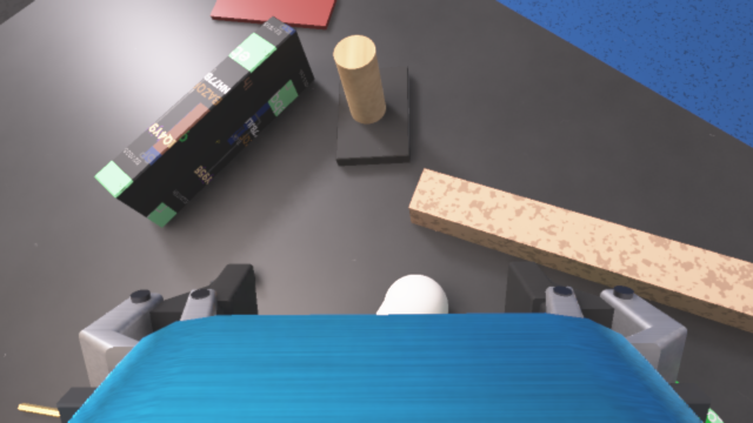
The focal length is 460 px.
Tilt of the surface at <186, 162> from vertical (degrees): 0
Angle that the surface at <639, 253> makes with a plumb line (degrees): 90
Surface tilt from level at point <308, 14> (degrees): 0
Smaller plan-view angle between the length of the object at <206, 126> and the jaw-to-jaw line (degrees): 49
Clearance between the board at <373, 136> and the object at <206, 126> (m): 0.017
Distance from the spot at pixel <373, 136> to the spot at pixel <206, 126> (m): 0.088
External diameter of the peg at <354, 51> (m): 0.020
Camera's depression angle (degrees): 66
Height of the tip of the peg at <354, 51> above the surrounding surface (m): 0.046
